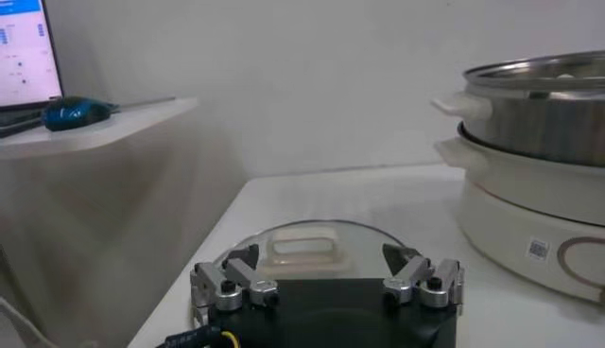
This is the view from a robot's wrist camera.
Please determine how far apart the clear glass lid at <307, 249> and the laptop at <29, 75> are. 714 millimetres.
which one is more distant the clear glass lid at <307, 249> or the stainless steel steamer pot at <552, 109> The clear glass lid.
